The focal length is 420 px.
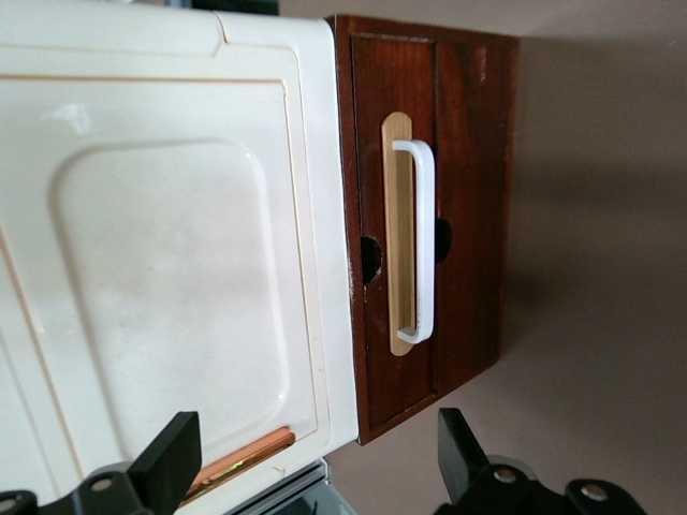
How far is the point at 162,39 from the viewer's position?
0.21m

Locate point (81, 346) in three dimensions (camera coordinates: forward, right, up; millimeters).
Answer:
(226, -145, -45)

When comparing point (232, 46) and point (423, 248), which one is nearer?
point (232, 46)

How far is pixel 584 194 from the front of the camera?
14.07 inches

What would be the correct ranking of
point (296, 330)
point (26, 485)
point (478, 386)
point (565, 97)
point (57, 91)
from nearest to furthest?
point (57, 91) < point (26, 485) < point (296, 330) < point (565, 97) < point (478, 386)

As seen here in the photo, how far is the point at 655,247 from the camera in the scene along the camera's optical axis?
32.3 cm

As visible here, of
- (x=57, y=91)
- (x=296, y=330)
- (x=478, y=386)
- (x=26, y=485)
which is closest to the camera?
(x=57, y=91)

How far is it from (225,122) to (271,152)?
33mm

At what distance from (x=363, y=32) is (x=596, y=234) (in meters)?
0.26

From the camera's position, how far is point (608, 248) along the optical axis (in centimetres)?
35.2

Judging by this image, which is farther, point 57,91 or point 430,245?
point 430,245

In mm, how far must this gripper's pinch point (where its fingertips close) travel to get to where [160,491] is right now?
63

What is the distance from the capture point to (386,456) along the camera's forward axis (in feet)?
2.42

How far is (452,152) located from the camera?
0.35 metres

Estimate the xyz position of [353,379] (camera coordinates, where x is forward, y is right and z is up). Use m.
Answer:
(0.357, 0.006, -0.099)

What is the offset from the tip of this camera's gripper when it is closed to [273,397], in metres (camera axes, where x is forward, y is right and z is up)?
(0.151, -0.044, -0.049)

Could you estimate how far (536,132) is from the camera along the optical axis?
1.240ft

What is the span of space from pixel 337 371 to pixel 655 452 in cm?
28.7

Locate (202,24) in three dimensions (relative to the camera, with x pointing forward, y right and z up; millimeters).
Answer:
(221, -77, 128)

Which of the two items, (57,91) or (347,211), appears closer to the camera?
(57,91)

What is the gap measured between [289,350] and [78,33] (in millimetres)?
224

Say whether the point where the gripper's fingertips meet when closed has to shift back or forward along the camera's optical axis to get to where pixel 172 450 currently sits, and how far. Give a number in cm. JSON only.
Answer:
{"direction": "back", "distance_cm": 4.0}

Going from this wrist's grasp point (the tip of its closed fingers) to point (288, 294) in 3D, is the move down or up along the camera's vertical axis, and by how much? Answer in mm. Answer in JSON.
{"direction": "up", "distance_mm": 30}

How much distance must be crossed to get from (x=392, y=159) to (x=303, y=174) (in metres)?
0.07

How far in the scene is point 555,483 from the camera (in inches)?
18.01

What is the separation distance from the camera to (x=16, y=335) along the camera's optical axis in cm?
20.6

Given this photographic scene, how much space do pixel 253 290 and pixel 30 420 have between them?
0.453 ft
